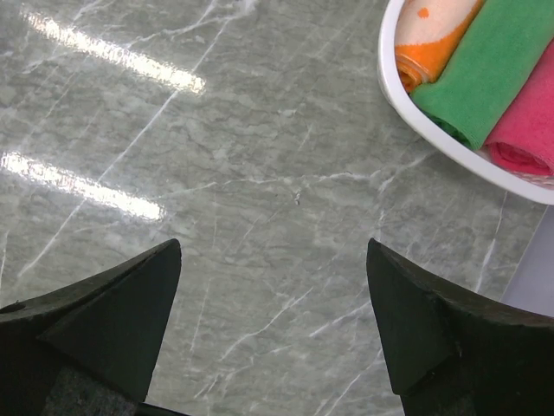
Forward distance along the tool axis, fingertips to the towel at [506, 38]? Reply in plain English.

In the pointing direction, the distance still to close between the jaws and the towel at [506, 38] is 19.2cm.

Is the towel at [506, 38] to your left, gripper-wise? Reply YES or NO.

NO.

